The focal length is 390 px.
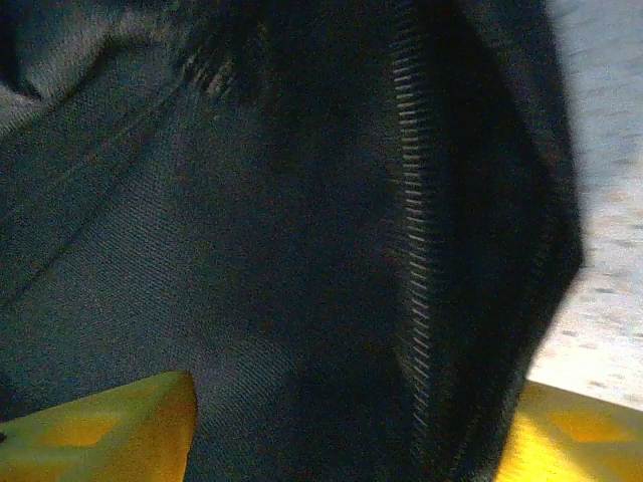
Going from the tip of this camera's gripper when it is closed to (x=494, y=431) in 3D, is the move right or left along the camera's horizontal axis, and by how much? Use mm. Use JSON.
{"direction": "right", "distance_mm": 33}

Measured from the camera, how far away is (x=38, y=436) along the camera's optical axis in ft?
0.211

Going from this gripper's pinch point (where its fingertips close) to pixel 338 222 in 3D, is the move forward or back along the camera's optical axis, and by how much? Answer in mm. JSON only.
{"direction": "forward", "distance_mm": 37}

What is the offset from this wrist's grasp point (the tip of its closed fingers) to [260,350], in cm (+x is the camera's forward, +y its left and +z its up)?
(4.6, 2.3, -0.3)

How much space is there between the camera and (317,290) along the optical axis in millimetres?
133

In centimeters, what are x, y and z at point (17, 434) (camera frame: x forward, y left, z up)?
(6.4, 5.0, -3.1)

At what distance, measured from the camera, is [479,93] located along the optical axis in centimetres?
10.9

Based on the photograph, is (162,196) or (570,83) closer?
(570,83)

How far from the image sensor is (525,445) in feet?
0.217

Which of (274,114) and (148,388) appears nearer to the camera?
(148,388)

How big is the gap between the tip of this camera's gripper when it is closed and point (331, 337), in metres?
0.040

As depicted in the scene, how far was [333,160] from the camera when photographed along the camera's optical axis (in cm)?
12.8

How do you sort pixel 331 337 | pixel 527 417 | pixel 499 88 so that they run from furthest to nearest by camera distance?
pixel 331 337, pixel 499 88, pixel 527 417

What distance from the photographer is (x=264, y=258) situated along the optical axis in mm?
139

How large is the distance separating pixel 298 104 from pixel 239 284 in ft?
0.215

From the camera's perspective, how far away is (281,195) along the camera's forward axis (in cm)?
13.5

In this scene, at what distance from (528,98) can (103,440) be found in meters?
0.126

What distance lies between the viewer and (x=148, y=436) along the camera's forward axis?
71 millimetres

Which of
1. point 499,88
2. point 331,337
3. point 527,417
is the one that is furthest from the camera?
point 331,337

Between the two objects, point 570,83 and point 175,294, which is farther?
point 175,294

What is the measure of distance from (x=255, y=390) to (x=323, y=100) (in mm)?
101

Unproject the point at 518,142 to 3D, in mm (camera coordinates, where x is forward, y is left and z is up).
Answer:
(111, -56, 29)

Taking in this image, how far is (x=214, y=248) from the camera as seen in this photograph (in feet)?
0.470

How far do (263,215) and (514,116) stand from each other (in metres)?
0.084

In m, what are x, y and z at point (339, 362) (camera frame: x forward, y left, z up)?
(0.132, -0.005, -0.039)

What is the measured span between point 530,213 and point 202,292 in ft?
0.368
